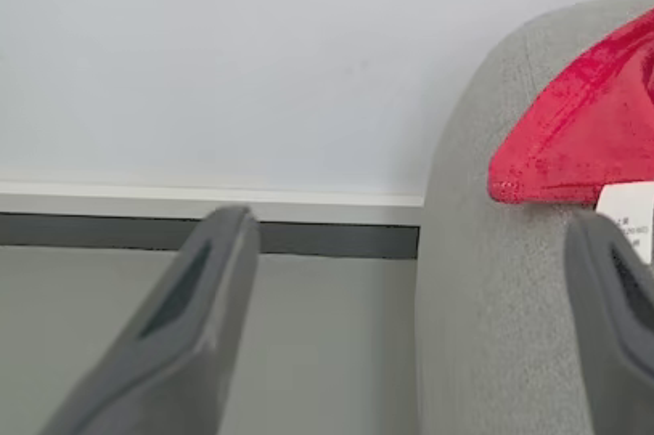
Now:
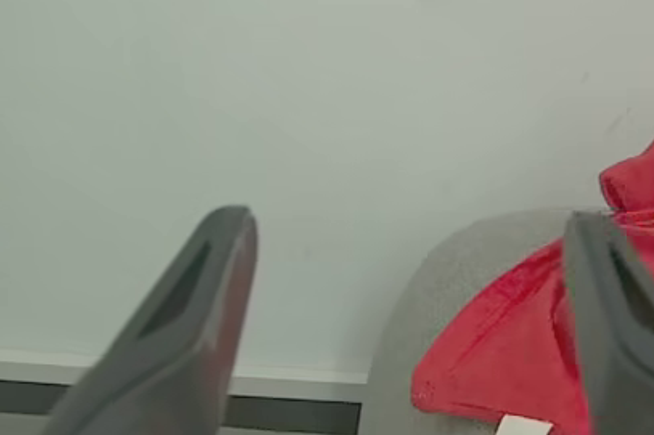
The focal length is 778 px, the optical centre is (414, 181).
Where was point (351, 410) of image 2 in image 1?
[408, 233]
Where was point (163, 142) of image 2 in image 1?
out of view
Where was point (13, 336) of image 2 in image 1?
[65, 169]
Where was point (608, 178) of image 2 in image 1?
out of view
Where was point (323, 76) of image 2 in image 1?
out of view
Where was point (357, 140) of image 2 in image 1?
out of view
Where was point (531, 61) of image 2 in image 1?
out of view
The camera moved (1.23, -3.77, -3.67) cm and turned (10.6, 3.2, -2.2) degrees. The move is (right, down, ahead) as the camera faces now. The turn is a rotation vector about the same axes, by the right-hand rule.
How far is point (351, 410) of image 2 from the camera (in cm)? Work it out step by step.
Same point in image 1: (408, 233)
Lens distortion: small
Without the rotation = (408, 233) rotated by (-10.6, -3.2, 2.2) degrees = (359, 380)
Disparity in y = 380 - 410 = -30 px
Pixels from centre = 380 - 181 = 199 px
Depth = (focal length · move down - pixels from centre · move ahead) / disparity = (778 · (-3.77) - 199 · (-3.67)) / (-30) = (-2933.06 - (-730.33)) / (-30) = -2202.73 / (-30) = 73.4 cm
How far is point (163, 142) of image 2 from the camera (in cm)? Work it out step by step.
Same point in image 1: out of view, so can't triangulate
Depth by eye ≈ 61.1 cm
